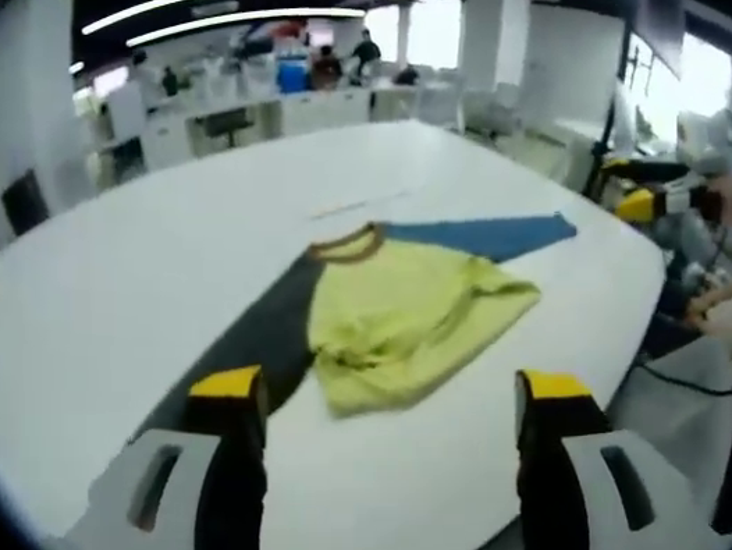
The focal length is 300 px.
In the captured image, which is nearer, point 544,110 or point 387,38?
point 544,110

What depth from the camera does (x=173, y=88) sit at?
3.89m

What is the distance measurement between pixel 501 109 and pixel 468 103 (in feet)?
1.36

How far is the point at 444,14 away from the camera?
3399mm

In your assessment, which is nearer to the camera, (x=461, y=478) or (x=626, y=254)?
(x=461, y=478)

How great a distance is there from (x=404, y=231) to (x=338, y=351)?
289mm

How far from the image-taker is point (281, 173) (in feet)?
2.42

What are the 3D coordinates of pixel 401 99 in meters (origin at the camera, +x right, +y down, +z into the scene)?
(0.281, -1.472, 2.174)

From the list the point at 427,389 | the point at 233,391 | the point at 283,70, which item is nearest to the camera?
the point at 233,391

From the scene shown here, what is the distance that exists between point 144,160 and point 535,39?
5530 mm

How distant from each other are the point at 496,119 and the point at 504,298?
3382mm

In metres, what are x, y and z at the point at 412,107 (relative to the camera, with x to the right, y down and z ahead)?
(0.363, -1.346, 2.106)

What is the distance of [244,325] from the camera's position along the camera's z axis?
0.37m

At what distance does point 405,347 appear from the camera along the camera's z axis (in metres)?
0.33

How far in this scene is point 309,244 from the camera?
19.41 inches

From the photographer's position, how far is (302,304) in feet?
1.31

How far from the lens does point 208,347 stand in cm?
33.9
